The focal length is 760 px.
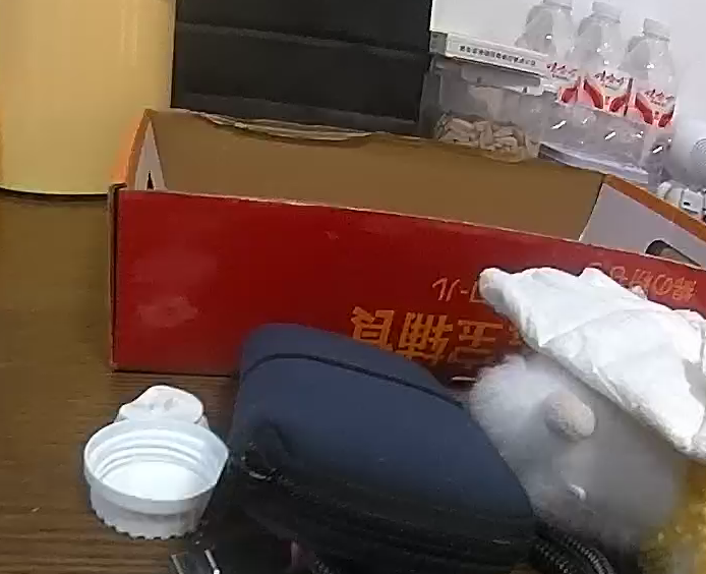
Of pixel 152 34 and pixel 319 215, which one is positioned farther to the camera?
pixel 152 34

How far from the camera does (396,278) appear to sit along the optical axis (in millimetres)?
280

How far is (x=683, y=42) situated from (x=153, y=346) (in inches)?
31.18

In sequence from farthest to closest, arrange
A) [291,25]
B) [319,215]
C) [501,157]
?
[291,25] → [501,157] → [319,215]

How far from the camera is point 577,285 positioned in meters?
0.248

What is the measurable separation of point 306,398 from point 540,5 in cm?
71.5

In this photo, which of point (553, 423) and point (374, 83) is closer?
point (553, 423)

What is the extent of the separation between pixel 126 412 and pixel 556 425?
0.131 metres

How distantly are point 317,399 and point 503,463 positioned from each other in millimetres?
48

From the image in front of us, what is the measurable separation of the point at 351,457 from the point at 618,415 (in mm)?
79

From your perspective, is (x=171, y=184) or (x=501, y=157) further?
(x=501, y=157)

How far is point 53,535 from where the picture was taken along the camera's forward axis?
18.3cm

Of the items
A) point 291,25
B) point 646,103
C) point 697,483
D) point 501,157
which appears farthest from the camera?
point 646,103

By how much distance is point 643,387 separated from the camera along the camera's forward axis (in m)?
0.184

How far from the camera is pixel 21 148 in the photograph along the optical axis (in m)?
0.486

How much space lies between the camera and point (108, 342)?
0.973 feet

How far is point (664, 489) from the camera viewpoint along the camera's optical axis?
0.603 ft

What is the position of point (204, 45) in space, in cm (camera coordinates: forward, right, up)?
(62.6, -11.7, 21.2)

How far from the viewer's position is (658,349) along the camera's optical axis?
7.94 inches

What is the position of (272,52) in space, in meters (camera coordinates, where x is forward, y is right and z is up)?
(0.639, -0.062, 0.205)

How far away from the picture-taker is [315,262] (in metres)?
0.272

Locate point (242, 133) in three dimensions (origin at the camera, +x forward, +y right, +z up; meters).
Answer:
(0.473, -0.066, 0.098)

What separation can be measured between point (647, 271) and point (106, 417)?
0.722ft
